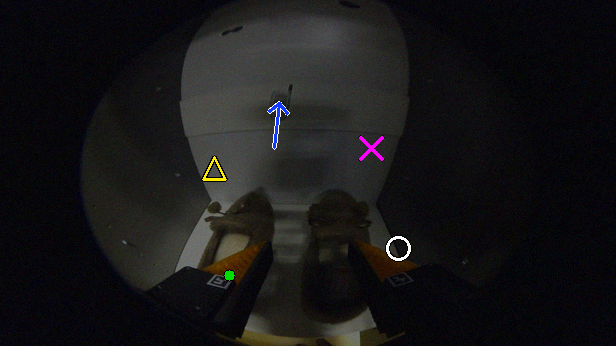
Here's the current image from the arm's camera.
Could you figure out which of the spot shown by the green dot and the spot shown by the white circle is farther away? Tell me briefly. I'd go with the spot shown by the white circle.
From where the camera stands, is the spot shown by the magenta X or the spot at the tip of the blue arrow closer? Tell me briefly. It's the spot at the tip of the blue arrow.
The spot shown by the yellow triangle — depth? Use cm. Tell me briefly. About 25.5 cm.
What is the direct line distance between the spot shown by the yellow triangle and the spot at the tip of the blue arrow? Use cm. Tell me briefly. Best guess: 18.3 cm.
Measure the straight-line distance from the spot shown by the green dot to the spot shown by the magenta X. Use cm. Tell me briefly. I get 25.4 cm.
